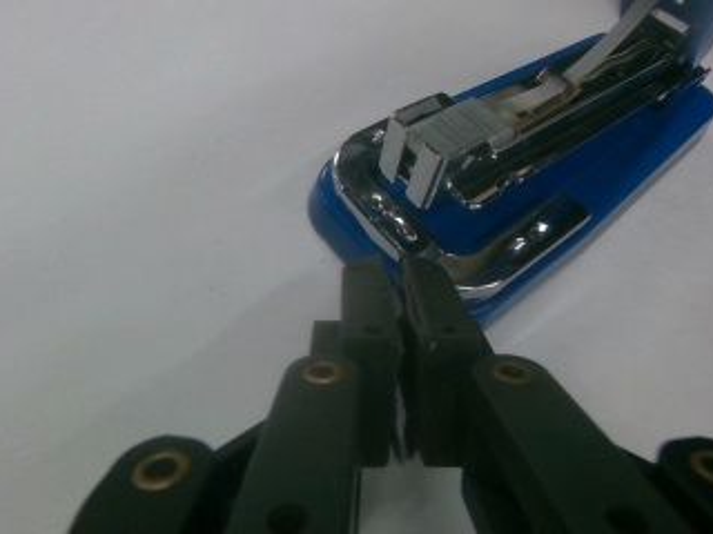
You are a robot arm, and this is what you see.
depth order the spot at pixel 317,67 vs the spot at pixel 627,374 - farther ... the spot at pixel 317,67
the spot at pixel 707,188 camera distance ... 15 cm
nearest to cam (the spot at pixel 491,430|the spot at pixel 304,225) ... the spot at pixel 491,430
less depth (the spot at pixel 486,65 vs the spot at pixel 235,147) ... the spot at pixel 235,147
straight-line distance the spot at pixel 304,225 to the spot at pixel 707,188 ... 13 cm
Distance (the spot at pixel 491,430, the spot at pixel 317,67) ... 14 cm
